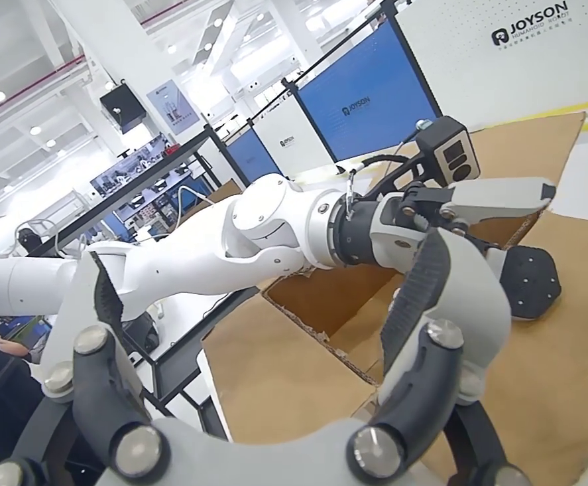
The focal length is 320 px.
Operator: What's the depth to the spot at (339, 370) (centimetres)?
Robot: 30.1 cm
Operator: How much farther from the camera is the spot at (497, 103) than the spot at (240, 275) (centimetres)?
Robot: 177.8 cm
Operator: What is the depth value of the spot at (245, 418) (centimetres)?
Robot: 31.3 cm
Operator: How far from the camera would you say the spot at (146, 431) is (centimetres)?
Robot: 6.0 cm
Operator: Estimate the camera's range to the spot at (238, 186). [centimetres]
Robot: 119.1 cm
Operator: distance from the spot at (497, 103) to the spot at (475, 161) (centimetres)?
Robot: 235.3 cm
